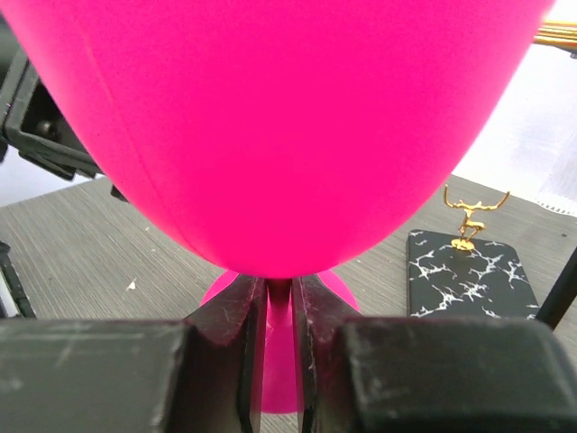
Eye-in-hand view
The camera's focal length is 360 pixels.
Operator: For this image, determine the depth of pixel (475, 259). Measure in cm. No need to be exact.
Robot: Pixel (475, 259) sits about 45 centimetres away.
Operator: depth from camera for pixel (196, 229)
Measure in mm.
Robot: 70 millimetres from the camera.
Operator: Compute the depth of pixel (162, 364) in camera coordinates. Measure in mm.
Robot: I'd estimate 32 millimetres.
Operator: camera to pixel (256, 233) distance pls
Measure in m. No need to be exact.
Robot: Roughly 0.07 metres from the viewpoint.
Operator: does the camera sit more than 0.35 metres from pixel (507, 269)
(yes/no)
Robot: Yes.
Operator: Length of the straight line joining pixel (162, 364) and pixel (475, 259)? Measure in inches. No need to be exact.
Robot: Around 19 inches, point to point.
